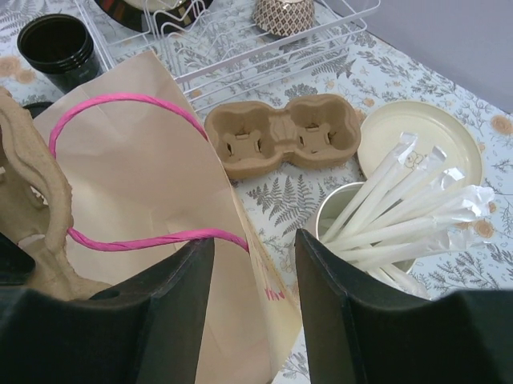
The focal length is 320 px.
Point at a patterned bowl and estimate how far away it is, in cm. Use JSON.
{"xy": [282, 18], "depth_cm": 52.9}
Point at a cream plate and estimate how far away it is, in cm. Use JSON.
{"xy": [437, 128], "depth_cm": 51.7}
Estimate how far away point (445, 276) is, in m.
0.444
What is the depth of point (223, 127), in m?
0.464
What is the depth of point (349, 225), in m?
0.345
